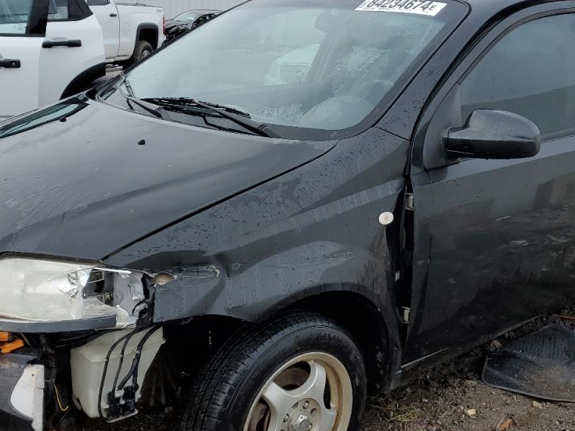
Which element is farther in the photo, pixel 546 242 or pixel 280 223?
pixel 546 242

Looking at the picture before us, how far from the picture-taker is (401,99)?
2753mm

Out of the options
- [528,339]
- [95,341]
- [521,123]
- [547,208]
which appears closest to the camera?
[95,341]

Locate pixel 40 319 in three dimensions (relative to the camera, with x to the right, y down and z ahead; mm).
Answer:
(-694, 293, 2139)

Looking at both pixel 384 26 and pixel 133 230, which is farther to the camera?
pixel 384 26

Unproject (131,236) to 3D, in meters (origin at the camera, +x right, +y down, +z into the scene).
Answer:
(-0.45, 0.06, 2.20)

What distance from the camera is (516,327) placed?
11.2ft

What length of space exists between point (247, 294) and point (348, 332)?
0.61m

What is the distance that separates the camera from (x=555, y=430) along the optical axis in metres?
3.25

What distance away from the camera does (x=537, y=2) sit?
3.30m

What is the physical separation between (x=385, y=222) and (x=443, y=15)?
956 millimetres

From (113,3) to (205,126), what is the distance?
11.6 meters

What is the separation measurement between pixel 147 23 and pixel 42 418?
1377cm

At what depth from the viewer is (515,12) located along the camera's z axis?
125 inches

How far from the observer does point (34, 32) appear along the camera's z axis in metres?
5.76

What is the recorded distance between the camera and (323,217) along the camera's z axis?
2474 millimetres

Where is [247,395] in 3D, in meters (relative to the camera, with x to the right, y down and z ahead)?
(-0.12, 0.55, 2.34)

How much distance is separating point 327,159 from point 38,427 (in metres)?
1.22

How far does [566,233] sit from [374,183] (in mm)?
1194

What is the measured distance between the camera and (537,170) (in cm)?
312

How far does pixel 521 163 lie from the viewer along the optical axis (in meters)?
3.05

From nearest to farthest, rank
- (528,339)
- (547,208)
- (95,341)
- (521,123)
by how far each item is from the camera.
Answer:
(95,341), (521,123), (547,208), (528,339)

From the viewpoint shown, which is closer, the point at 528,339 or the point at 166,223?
the point at 166,223
